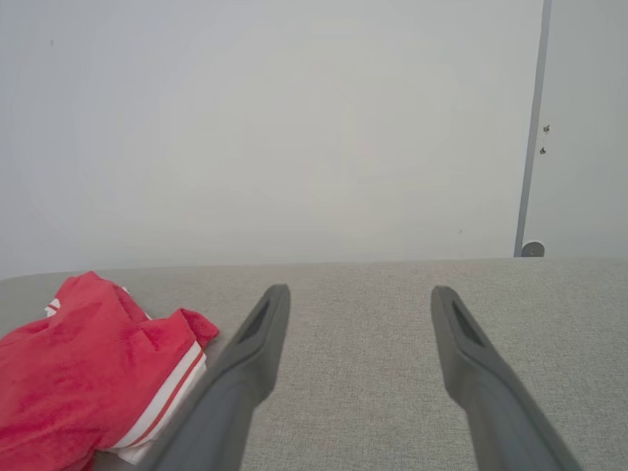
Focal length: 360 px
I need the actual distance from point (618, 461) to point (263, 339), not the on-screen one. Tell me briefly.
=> The distance from point (618, 461) to point (263, 339) is 0.259 metres.
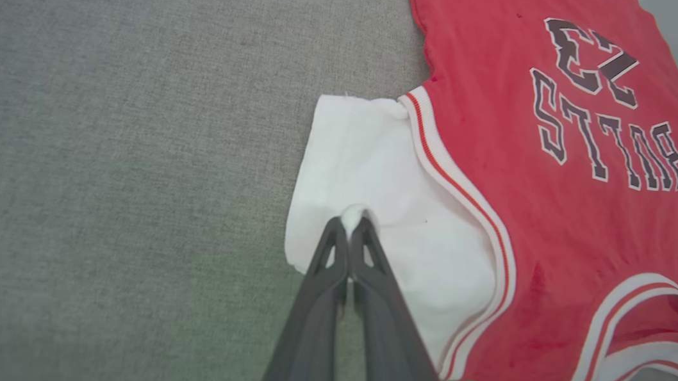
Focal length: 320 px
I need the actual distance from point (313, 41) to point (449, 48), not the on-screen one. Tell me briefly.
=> The distance from point (313, 41) to point (449, 48) is 0.080 metres.
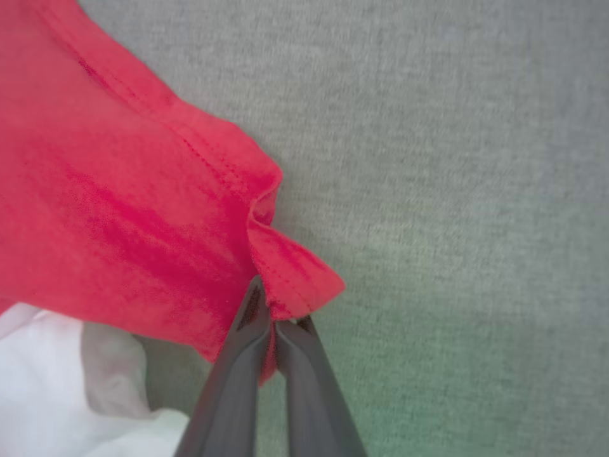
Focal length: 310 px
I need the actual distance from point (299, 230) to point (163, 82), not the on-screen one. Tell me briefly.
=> The distance from point (299, 230) to point (163, 82) is 0.080 metres.
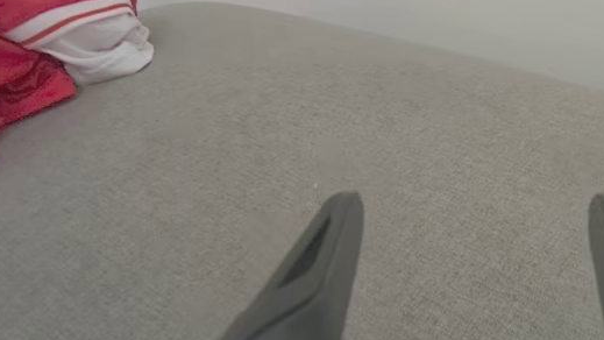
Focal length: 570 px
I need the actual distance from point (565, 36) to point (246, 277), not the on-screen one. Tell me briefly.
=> The distance from point (565, 36) to point (246, 277) is 0.405 metres.
